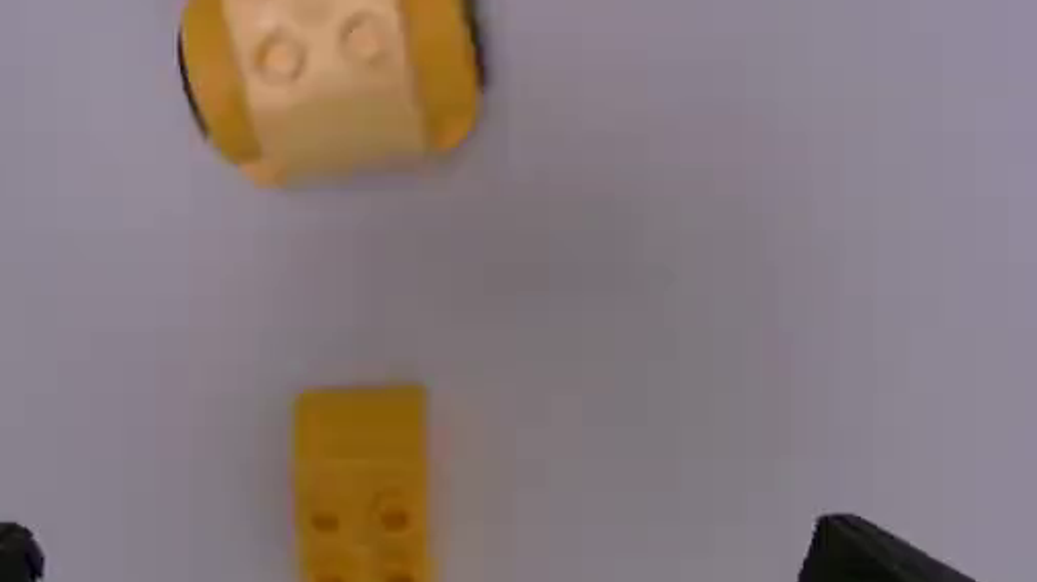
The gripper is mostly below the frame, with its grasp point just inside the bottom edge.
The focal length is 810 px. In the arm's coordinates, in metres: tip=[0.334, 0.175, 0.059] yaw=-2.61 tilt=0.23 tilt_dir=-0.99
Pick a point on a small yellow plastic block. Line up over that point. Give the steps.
Small yellow plastic block: pixel (361, 478)
Spot straight below the gripper: (431, 329)
Offset right in the image ≈ -0.015 m
Offset up in the image ≈ -0.025 m
Image right, in the arm's axes = (cos(yaw), sin(yaw)) = (cos(-2.61), sin(-2.61)) = (-0.862, -0.507)
Image up, in the arm's axes = (-sin(yaw), cos(yaw)) = (0.507, -0.862)
Move = offset right * image right + offset up * image up = -0.015 * (-0.862, -0.507) + (-0.025) * (0.507, -0.862) = (0.000, 0.029) m
New position = tip + move = (0.334, 0.175) + (0.000, 0.029) = (0.334, 0.204) m
Distance to move = sqrt(0.000^2 + 0.029^2) = 0.029 m
Lined up to begin with (within 0.02 m)? 0.029 >= 0.02, so no
